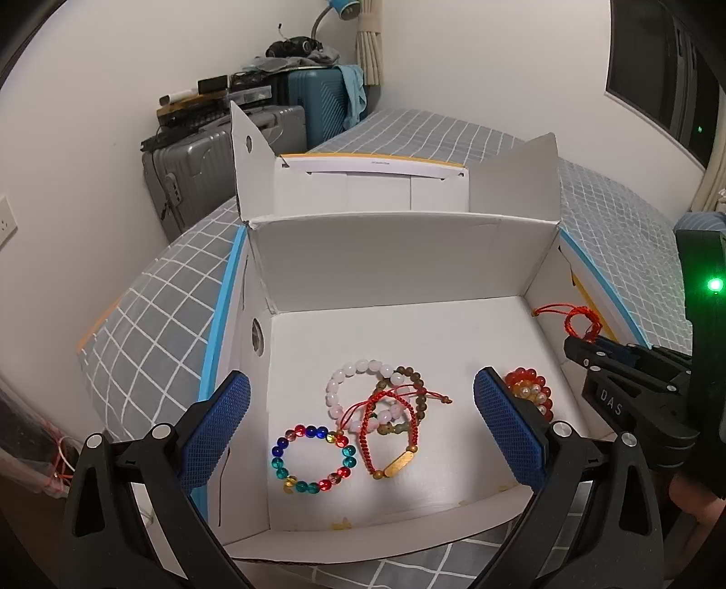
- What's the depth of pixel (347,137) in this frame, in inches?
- About 30.8 in
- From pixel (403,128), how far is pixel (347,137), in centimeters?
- About 23.4 cm
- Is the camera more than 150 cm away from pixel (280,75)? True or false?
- False
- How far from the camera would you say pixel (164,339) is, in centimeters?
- About 25.4 cm
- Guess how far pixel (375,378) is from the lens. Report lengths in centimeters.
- About 25.1 cm
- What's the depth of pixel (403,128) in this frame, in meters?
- About 0.867 m
